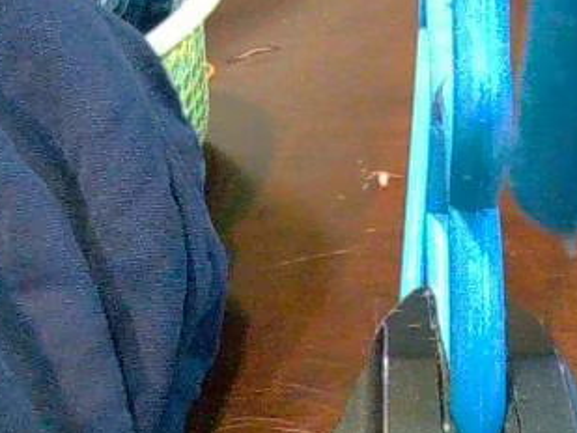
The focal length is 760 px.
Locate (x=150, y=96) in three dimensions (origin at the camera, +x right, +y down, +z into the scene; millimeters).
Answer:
(-45, -39, 256)

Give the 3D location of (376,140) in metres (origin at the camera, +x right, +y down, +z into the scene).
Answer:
(0.042, -0.036, 0.362)

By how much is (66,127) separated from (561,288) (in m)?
0.159

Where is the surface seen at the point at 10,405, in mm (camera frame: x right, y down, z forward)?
(-63, 43, 181)

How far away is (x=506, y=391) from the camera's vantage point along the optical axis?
0.078 metres

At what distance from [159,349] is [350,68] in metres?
0.274

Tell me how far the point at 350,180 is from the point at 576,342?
0.481 feet

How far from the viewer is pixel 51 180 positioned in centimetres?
22.3

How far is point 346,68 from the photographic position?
1.468 ft

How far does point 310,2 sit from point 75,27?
0.358 metres

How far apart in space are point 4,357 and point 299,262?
133 millimetres

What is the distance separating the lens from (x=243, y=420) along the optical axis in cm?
24.5

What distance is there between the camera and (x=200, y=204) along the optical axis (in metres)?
0.245

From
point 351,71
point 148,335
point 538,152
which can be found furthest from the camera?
point 351,71

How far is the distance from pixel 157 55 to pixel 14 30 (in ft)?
0.212

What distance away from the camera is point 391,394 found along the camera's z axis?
79mm

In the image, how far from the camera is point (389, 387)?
0.262ft

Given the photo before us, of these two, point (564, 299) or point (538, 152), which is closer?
point (538, 152)

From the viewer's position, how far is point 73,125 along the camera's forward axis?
0.227 m

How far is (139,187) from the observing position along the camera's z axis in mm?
225

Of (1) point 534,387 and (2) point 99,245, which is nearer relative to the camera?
(1) point 534,387

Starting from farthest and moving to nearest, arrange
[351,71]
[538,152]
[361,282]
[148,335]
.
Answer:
[351,71] → [361,282] → [148,335] → [538,152]
